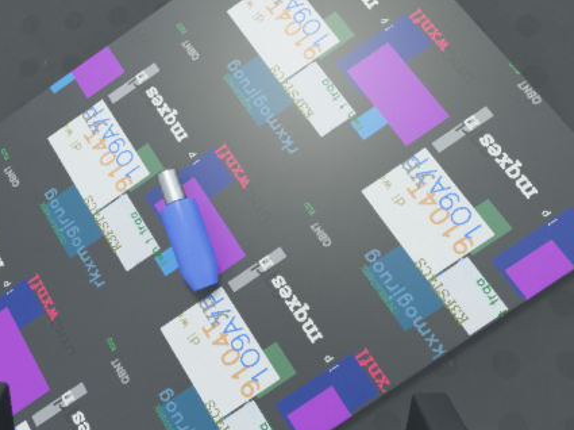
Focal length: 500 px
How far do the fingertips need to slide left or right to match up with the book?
Right 1.2 inches
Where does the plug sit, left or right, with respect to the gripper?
Left
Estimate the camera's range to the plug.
About 7.0 inches
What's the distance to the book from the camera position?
About 7.4 inches
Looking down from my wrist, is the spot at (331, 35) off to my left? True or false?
False
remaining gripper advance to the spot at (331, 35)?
About 5.0 inches
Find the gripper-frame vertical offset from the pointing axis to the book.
Up 0.3 inches
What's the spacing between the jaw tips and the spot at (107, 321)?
About 4.1 inches
